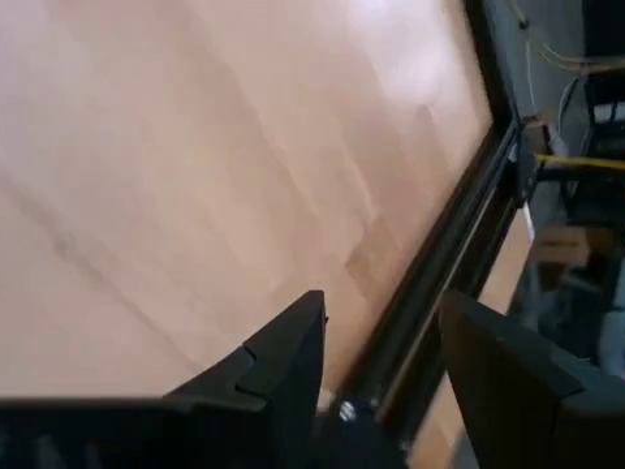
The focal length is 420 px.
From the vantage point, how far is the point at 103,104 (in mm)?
149

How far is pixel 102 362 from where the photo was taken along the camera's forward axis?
15.1 cm

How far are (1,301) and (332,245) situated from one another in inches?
5.73

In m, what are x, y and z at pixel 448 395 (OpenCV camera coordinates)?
(0.099, 0.117, 0.299)

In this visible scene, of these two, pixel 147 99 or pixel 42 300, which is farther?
pixel 147 99

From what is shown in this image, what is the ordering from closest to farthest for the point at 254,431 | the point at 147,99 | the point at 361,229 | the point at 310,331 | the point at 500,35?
the point at 254,431 → the point at 310,331 → the point at 147,99 → the point at 361,229 → the point at 500,35

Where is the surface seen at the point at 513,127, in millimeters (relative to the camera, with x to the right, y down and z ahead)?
(190, -101, 383)

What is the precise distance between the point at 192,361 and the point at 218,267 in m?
0.039

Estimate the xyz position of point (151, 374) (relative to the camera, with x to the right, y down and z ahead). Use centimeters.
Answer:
(-6.0, 5.2, 16.3)

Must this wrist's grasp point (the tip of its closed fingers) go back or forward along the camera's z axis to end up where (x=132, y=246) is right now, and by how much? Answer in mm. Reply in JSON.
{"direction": "forward", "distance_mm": 49}

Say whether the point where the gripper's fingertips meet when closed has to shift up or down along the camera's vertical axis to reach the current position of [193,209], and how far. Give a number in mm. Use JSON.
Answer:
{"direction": "up", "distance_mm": 29}

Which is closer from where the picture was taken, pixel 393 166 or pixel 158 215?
pixel 158 215

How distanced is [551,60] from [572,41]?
0.588 metres

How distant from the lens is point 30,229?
0.444 feet

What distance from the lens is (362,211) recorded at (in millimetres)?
251

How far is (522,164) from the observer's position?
0.392m

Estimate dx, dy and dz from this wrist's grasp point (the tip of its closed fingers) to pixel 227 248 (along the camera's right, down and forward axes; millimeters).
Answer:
(-56, -13, 78)

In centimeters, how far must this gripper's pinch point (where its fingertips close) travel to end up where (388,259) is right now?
16.6

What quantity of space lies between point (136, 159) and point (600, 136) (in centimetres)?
442.7

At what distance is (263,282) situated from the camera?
200 millimetres

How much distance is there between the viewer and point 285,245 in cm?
21.0

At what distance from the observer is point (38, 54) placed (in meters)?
0.136

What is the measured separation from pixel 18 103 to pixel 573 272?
2906 millimetres

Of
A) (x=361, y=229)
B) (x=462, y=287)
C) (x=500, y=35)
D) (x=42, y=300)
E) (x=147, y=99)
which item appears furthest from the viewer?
(x=500, y=35)

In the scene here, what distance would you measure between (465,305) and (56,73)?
140 mm

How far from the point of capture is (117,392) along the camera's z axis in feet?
0.511

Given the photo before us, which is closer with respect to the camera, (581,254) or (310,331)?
(310,331)
